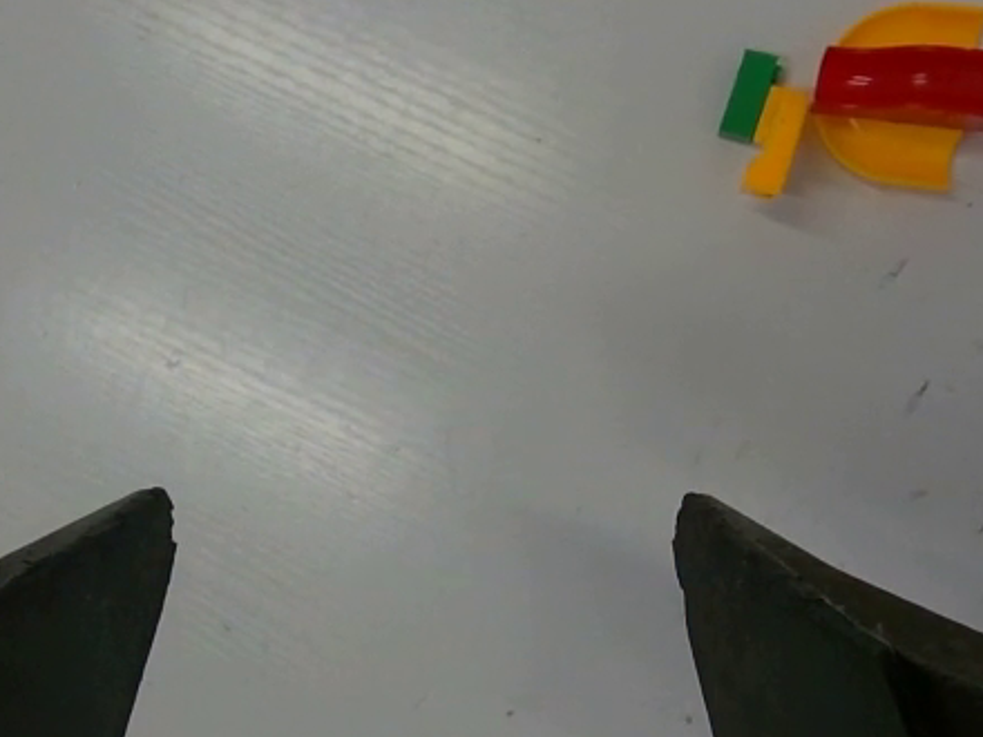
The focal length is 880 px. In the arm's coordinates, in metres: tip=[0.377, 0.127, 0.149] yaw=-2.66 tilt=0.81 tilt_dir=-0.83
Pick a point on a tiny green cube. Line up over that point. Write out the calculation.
Tiny green cube: at (758, 72)
Where the gripper would land: (547, 420)
Offset right in the picture ≈ 0.060 m
Offset up in the picture ≈ 0.102 m
Picture right, in the arm's axes = (cos(yaw), sin(yaw)) = (cos(-2.66), sin(-2.66)) = (-0.886, -0.463)
Picture up, in the arm's axes = (-sin(yaw), cos(yaw)) = (0.463, -0.886)
Move = offset right * picture right + offset up * picture up = 0.060 * (-0.886, -0.463) + 0.102 * (0.463, -0.886) = (-0.006, -0.118) m
New position = tip + move = (0.377, 0.127) + (-0.006, -0.118) = (0.371, 0.009) m
Length of the move = sqrt((-0.006)^2 + (-0.118)^2) = 0.118 m
Lined up to begin with (within 0.02 m)? 0.118 >= 0.02, so no
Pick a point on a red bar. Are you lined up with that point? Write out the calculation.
Red bar: at (912, 83)
Where the gripper would land: (547, 420)
Offset right in the picture ≈ 0.097 m
Offset up in the picture ≈ 0.093 m
Picture right, in the arm's axes = (cos(yaw), sin(yaw)) = (cos(-2.66), sin(-2.66)) = (-0.886, -0.463)
Picture up, in the arm's axes = (-sin(yaw), cos(yaw)) = (0.463, -0.886)
Move = offset right * picture right + offset up * picture up = 0.097 * (-0.886, -0.463) + 0.093 * (0.463, -0.886) = (-0.043, -0.127) m
New position = tip + move = (0.377, 0.127) + (-0.043, -0.127) = (0.334, 0.000) m
Length of the move = sqrt((-0.043)^2 + (-0.127)^2) = 0.134 m
Lined up (within 0.02 m)? 0.134 >= 0.02, so no
